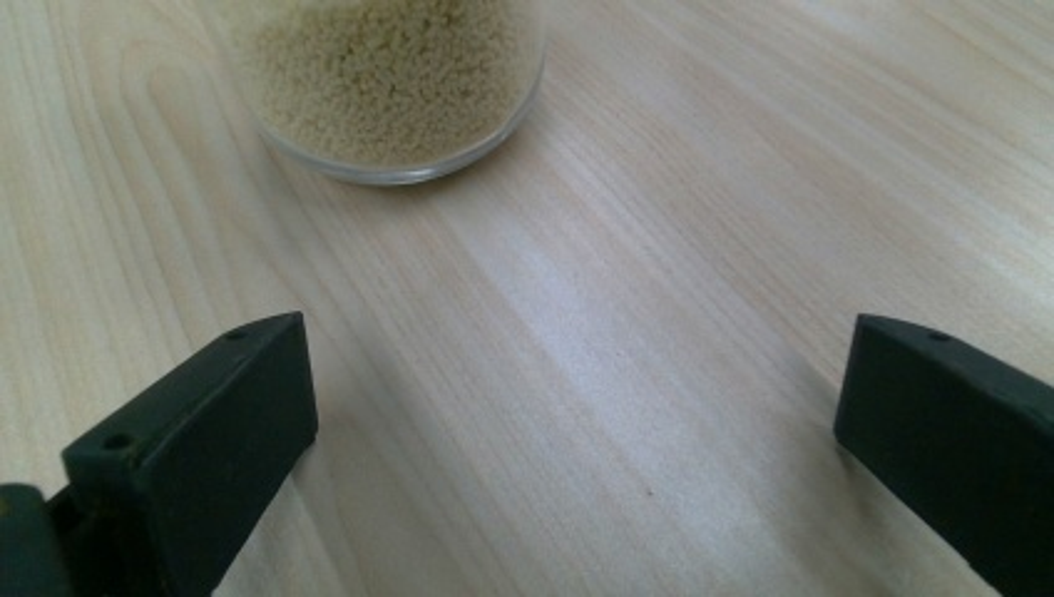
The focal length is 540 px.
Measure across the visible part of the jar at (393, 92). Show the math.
True size ≈ 5.6 cm
Endpoints: (239, 92), (535, 92)
Size in pixels = 535 - 239 = 296 px
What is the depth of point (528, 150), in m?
0.122
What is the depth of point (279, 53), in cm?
8.5
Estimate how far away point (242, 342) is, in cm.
7.0
